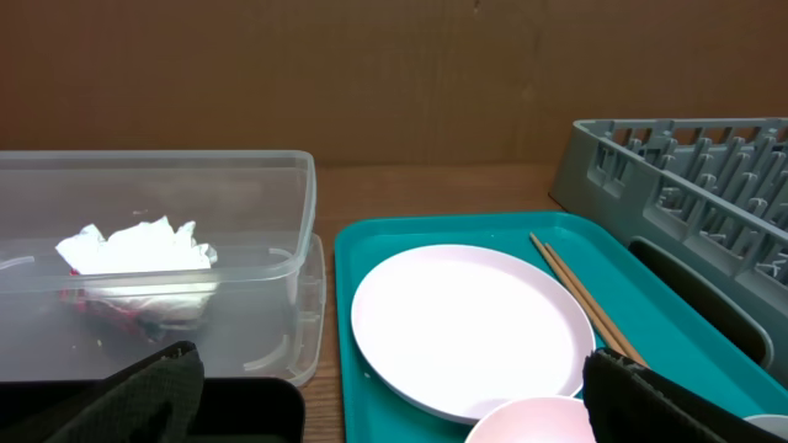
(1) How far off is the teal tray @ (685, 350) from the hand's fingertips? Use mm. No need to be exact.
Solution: About 333mm from the teal tray.
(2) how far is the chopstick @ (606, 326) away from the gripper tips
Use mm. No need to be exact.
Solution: 304mm in a straight line.
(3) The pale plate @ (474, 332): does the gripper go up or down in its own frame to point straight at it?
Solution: It's down in the gripper's frame.
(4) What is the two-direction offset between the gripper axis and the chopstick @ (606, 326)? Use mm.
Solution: Go 178mm right and 154mm down.
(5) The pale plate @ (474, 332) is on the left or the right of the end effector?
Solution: Going by the photo, right.
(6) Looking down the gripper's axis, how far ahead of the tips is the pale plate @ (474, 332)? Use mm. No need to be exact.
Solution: Around 179mm forward.
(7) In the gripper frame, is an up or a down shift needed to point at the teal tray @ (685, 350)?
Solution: The gripper should go down.
